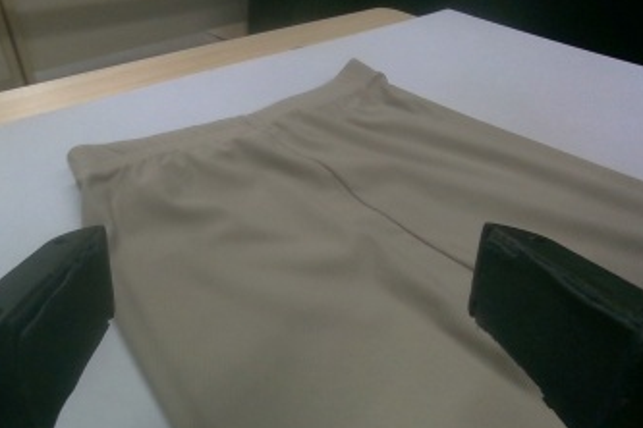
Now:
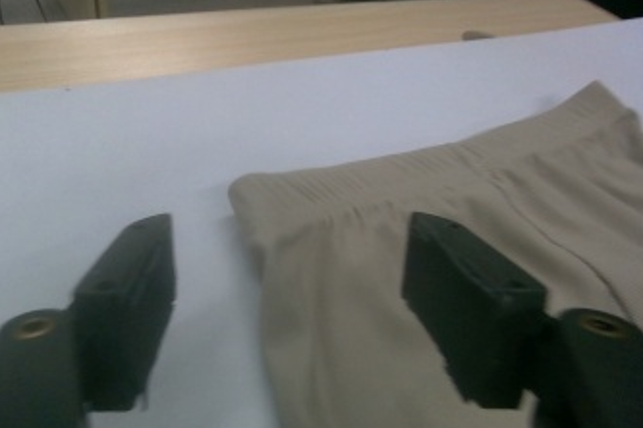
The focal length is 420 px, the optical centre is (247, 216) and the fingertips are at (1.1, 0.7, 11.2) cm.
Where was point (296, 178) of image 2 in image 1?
[114, 145]
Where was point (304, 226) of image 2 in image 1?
[113, 169]
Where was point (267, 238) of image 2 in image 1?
[83, 175]
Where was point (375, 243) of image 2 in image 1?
[166, 171]
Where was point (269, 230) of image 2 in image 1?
[85, 172]
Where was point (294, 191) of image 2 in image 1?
[109, 151]
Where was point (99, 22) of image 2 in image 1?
[8, 91]
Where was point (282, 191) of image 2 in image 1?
[101, 152]
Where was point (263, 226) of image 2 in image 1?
[82, 170]
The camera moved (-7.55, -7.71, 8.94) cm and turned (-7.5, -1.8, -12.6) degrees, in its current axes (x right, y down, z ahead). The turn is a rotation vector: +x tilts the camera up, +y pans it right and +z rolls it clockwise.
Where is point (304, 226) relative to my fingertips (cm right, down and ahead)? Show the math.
In image 1: (113, 169)
Lens distortion: small
With the camera's turn undone = (113, 169) rotated by (7.5, 1.8, 12.6) degrees = (144, 86)
Disparity in x = 144 - 304 = -160 px
Pixels from centre = 144 - 247 = -103 px
Depth = (focal length × move right - pixels from centre × move ahead) / disparity = (420 × (-7.55) - (-103) × 8.94) / (-160) = (-3171 - (-920.82)) / (-160) = -2250.18 / (-160) = 14.1 cm
Right of the camera = (x - centre x) × depth / focal length = (304 - 247) × 14.1 / 420 = 1.9 cm
Down from the camera = (y - centre y) × depth / focal length = (226 - 216) × 14.1 / 420 = 0.3 cm
Offset = (right, down, depth) - fingertips = (1.9, 0.3, 14.1) - (1.1, 0.7, 11.2) = (0.8, -0.4, 2.9) cm
If I closed now, would that point be between the fingertips? no
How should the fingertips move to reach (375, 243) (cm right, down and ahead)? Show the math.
In image 1: (166, 171)
Lens distortion: small
With the camera's turn undone = (166, 171) rotated by (7.5, 1.8, 12.6) degrees = (196, 99)
Disparity in x = 196 - 375 = -179 px
Pixels from centre = 196 - 247 = -51 px
Depth = (focal length × move right - pixels from centre × move ahead) / disparity = (420 × (-7.55) - (-51) × 8.94) / (-179) = (-3171 - (-455.94)) / (-179) = -2715.06 / (-179) = 15.2 cm
Right of the camera = (x - centre x) × depth / focal length = (375 - 247) × 15.2 / 420 = 4.6 cm
Down from the camera = (y - centre y) × depth / focal length = (243 - 216) × 15.2 / 420 = 1.0 cm
Offset = (right, down, depth) - fingertips = (4.6, 1.0, 15.2) - (1.1, 0.7, 11.2) = (3.5, 0.3, 4.0) cm
If I closed now, would that point be between the fingertips? no
